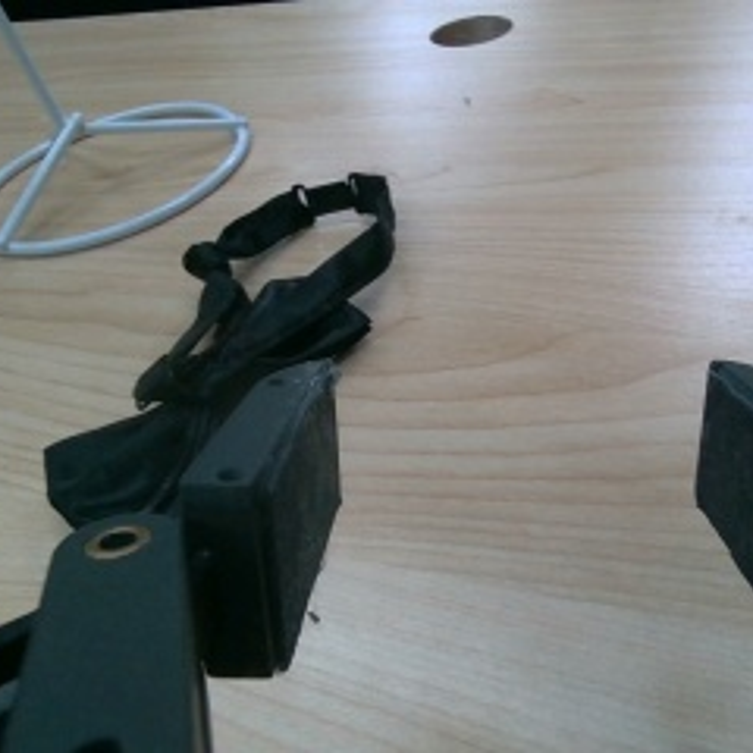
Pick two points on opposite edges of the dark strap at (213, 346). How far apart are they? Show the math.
Real span ~ 13.8 cm
Opposite edges: (49, 490), (387, 196)
Span in pixels = sqrt((387 - 49)**2 + (490 - 196)**2) = 448 px
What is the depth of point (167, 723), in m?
0.05
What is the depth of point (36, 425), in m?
0.21
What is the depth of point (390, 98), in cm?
34.7
